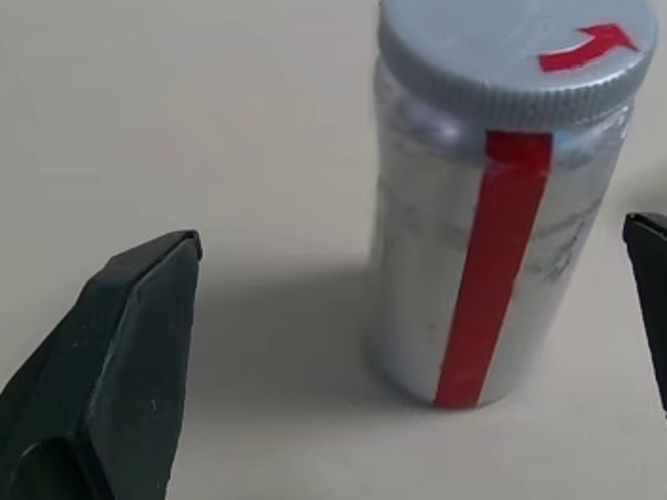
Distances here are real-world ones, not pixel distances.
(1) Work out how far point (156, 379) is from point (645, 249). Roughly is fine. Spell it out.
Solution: Eight centimetres.
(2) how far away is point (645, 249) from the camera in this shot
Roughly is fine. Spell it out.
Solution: Twelve centimetres.
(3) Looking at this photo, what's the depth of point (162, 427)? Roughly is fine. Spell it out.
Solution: Ten centimetres.
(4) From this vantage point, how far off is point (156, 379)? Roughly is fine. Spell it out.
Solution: Ten centimetres.
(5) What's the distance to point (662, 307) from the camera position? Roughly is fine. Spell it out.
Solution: Eleven centimetres.
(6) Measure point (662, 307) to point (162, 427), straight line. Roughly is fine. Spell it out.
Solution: Seven centimetres.
